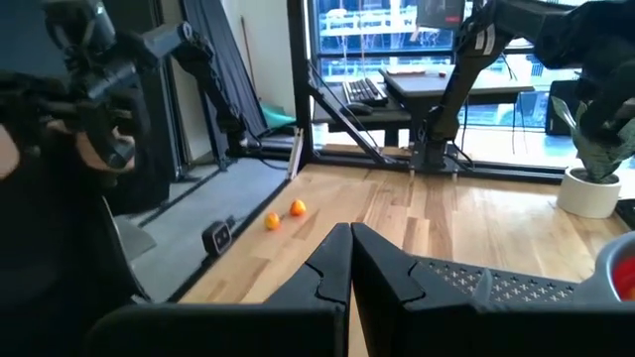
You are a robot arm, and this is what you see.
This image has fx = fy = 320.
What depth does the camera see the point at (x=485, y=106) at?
That's 116 centimeters.
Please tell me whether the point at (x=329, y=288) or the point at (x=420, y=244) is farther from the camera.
That's the point at (x=420, y=244).
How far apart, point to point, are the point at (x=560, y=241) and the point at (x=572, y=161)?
About 39 centimeters, straight-line.
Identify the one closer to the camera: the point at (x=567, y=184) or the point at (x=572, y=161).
The point at (x=567, y=184), I think.
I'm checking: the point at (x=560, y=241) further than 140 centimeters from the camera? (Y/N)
N
